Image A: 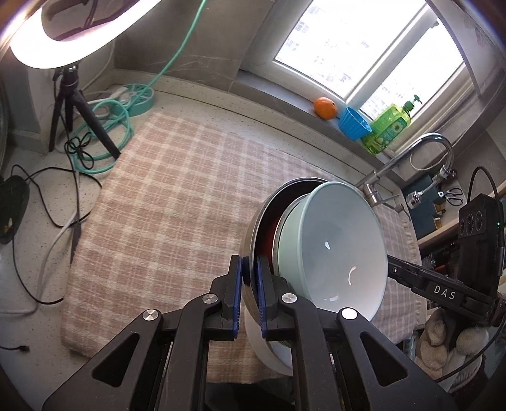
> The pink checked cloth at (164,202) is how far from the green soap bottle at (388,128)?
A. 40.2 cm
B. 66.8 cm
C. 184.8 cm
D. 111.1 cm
B
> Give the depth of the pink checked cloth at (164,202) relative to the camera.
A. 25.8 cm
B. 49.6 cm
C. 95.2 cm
A
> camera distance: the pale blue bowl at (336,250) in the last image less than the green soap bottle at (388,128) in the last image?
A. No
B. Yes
B
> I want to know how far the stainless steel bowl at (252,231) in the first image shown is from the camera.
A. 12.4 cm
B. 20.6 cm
A
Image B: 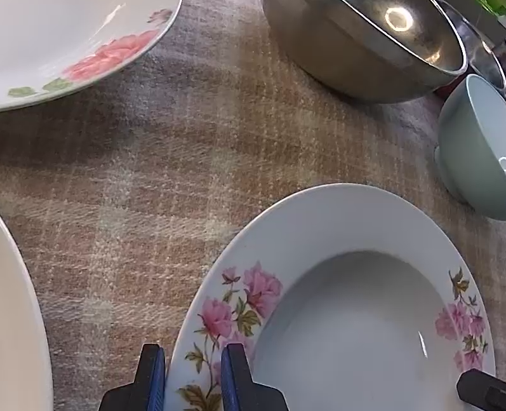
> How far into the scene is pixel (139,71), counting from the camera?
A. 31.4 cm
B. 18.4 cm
B
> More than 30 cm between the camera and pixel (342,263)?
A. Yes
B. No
B
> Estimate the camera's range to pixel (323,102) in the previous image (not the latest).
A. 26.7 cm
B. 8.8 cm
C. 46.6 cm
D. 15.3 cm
C
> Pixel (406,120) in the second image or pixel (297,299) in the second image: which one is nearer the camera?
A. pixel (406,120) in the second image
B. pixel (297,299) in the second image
B
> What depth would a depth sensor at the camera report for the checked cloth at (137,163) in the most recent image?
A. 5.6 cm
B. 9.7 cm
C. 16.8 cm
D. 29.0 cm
C
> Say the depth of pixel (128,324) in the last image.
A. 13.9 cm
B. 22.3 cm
A
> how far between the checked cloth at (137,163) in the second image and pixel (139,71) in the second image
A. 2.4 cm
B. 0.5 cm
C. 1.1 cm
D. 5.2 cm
D
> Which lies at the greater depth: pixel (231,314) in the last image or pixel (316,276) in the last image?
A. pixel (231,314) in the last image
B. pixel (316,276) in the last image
B
